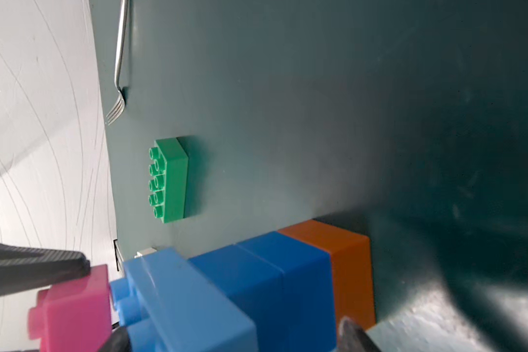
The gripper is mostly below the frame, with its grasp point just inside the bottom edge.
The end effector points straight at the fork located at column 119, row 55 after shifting 5.8 inches to the left and 0.3 inches up.
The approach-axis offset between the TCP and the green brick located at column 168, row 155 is 7.0 inches.
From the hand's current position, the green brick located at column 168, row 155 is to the left.
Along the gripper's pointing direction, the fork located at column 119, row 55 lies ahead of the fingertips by 15.1 inches.
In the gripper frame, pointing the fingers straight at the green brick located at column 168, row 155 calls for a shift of 2.0 inches to the left and 1.1 inches down.
